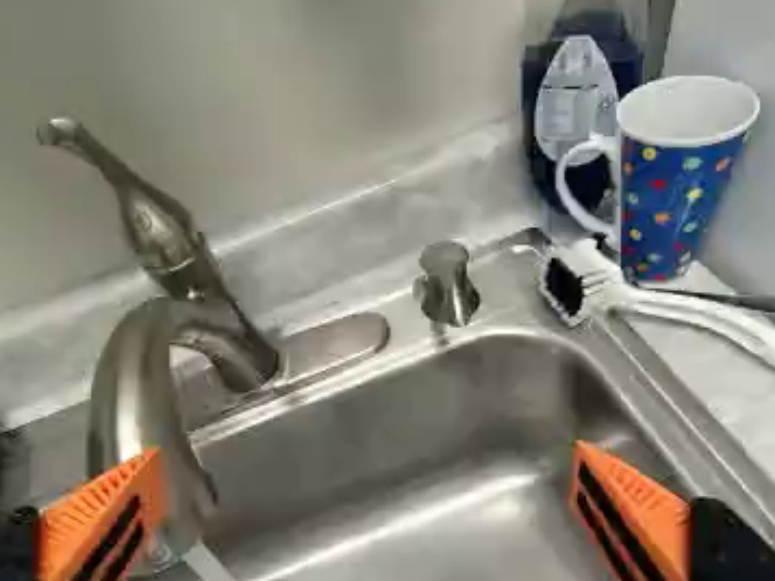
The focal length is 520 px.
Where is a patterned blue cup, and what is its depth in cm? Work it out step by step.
Position in the image: (682, 124)
Endpoints: (619, 111), (714, 209)
Size in the image = √((714 − 619)² + (209 − 111)²) = 136 px
True size ≈ 10.0 cm
Distance = focal length × true size / size in the image = 520 × 10.0 / 136 = 38.2 cm
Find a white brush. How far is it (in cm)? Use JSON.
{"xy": [582, 287], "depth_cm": 39.8}
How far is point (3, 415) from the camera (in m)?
0.51
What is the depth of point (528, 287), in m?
0.47
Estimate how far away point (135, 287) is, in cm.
46.8
